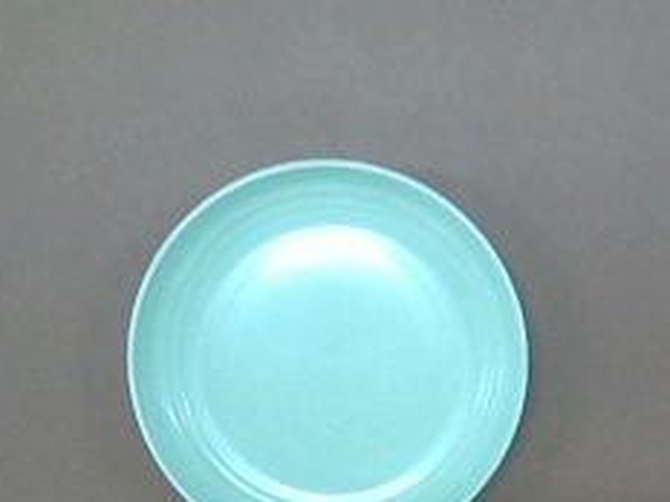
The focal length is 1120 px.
Query: Tell me the distance from the viewpoint to the green plate. [m] Return JSON.
Result: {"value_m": 0.566}
Query: Set the gripper width for the green plate: how wide is it, in m? Return JSON.
Result: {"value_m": 0.197}
